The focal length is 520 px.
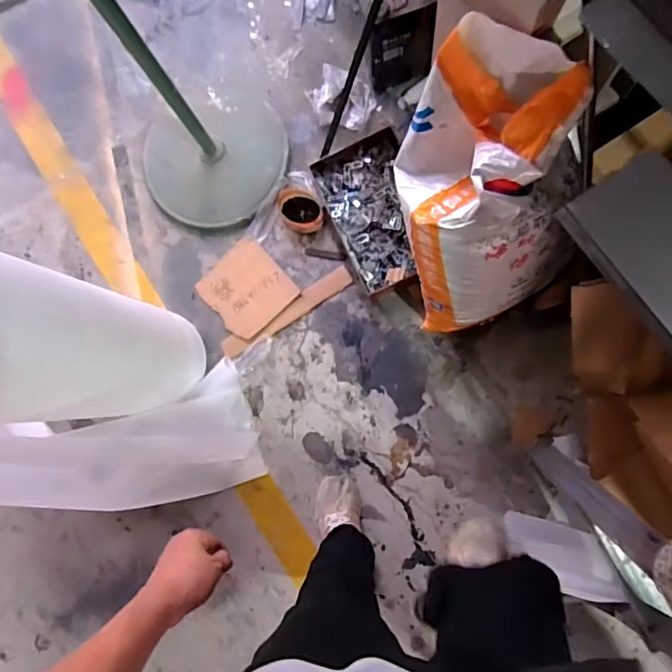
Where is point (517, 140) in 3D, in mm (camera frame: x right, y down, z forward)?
(304, -326, 876)

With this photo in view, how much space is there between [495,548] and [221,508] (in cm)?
70.7

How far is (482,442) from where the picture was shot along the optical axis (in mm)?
1330

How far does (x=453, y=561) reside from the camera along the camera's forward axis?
1243mm

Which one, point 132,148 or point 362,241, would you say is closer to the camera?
point 362,241

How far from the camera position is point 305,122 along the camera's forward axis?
146.6cm

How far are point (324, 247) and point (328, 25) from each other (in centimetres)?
66.2

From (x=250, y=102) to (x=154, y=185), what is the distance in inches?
14.08

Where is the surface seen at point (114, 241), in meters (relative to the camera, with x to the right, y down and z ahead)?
(-0.645, -0.273, 1.513)

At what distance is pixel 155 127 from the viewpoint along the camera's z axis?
1447 mm

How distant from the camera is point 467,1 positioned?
868 mm

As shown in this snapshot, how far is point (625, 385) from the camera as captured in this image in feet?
3.656

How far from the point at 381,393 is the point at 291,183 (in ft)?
2.059

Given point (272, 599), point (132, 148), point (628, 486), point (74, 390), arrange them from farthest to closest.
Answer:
point (132, 148)
point (272, 599)
point (628, 486)
point (74, 390)

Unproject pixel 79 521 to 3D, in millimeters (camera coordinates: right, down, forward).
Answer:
(-743, 538, 1484)

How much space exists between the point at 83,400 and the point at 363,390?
0.682m

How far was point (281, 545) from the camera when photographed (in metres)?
1.355

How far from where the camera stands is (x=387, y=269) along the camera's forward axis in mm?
1383

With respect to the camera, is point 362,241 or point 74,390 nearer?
point 74,390

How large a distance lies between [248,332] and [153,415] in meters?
0.329

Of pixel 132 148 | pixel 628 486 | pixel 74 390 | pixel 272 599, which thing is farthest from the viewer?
pixel 132 148

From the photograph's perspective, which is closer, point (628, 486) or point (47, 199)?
point (628, 486)

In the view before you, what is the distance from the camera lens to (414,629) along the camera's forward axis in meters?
1.277
